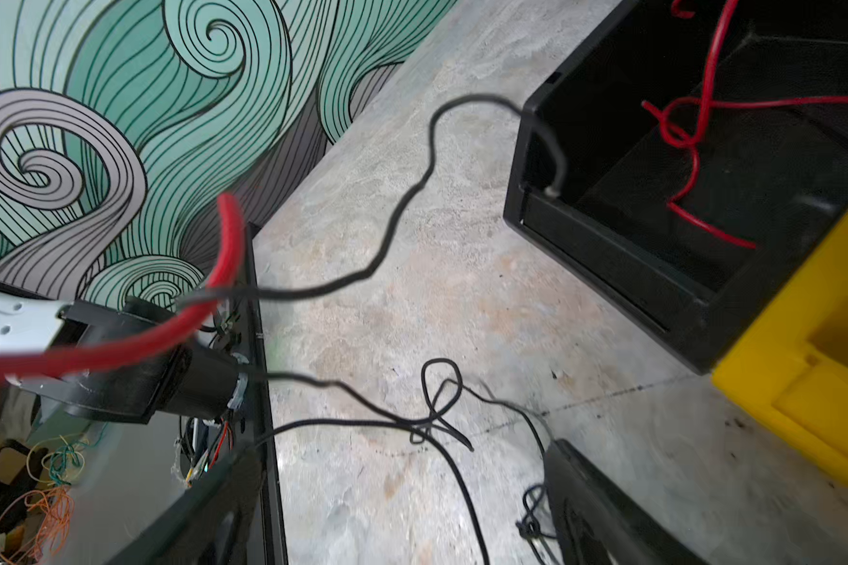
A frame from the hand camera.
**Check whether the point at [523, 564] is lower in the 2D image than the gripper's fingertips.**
Yes

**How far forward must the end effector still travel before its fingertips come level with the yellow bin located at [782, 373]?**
1.2 centimetres

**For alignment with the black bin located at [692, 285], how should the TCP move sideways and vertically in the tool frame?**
Right: 11.0 centimetres, up: 2.9 centimetres

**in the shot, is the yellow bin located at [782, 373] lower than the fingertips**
No

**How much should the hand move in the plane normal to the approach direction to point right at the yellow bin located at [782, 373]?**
Right: 11.7 centimetres, up: 1.8 centimetres

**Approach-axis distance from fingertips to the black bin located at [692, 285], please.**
4.3 centimetres

